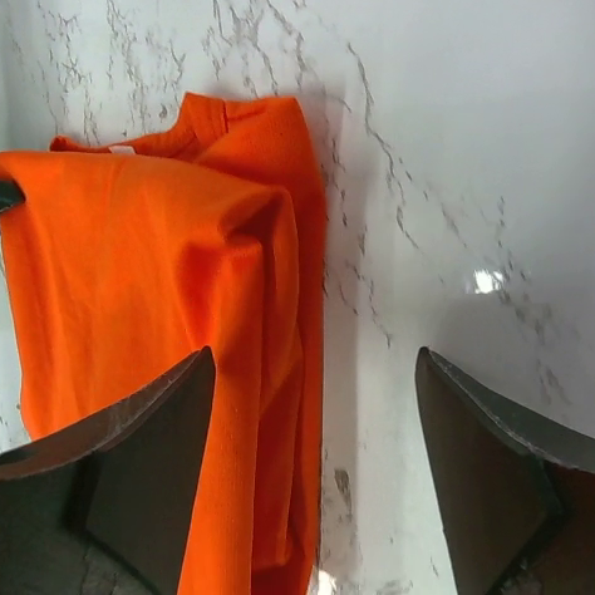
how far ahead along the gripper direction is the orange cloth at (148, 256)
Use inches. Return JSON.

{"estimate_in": 2.4}

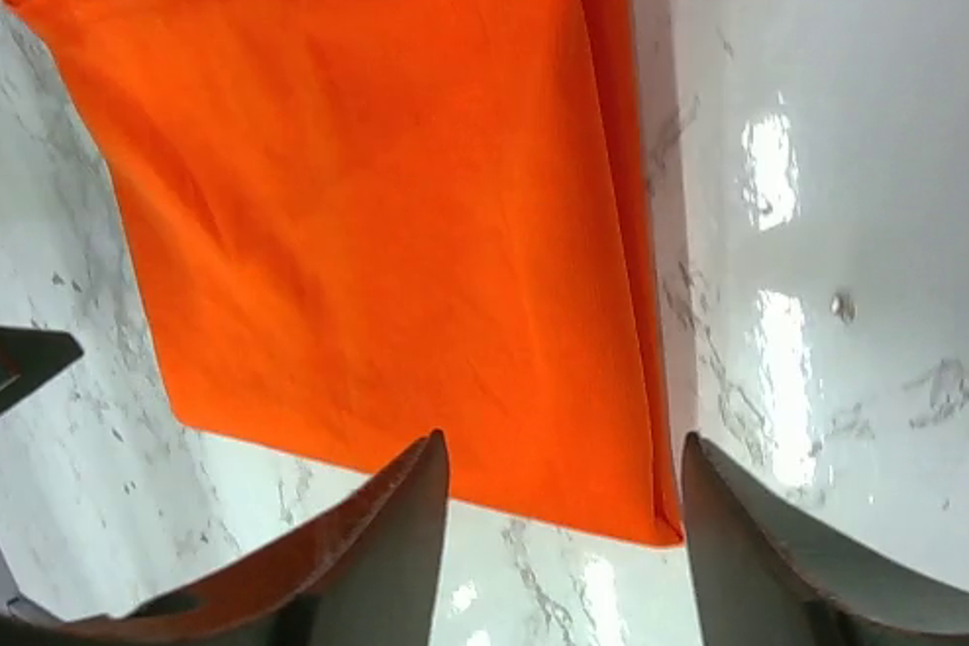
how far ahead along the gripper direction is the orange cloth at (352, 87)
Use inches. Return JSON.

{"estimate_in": 4.2}

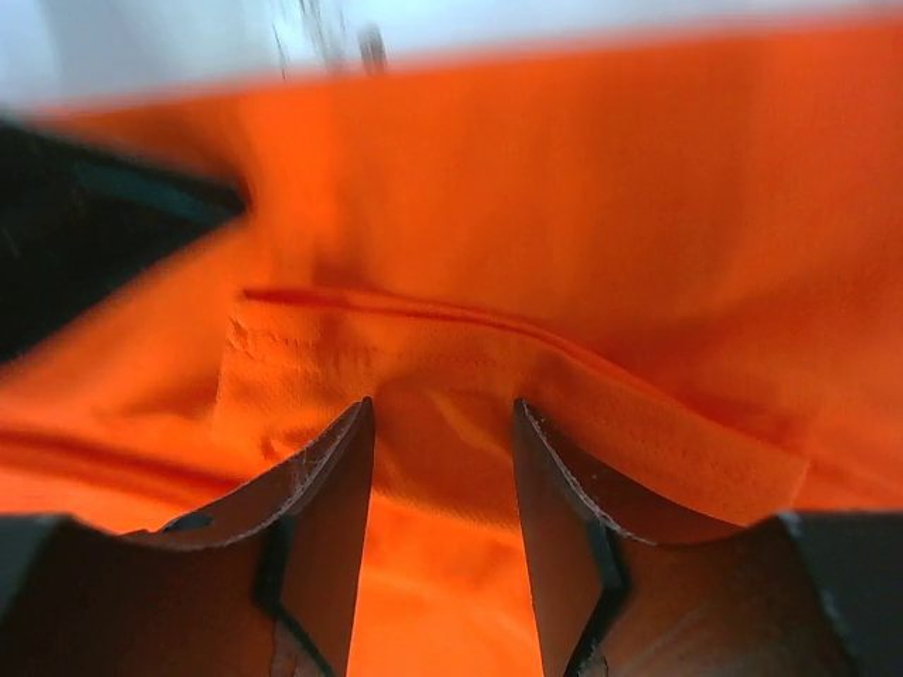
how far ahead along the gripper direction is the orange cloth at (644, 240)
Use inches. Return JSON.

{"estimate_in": 0.9}

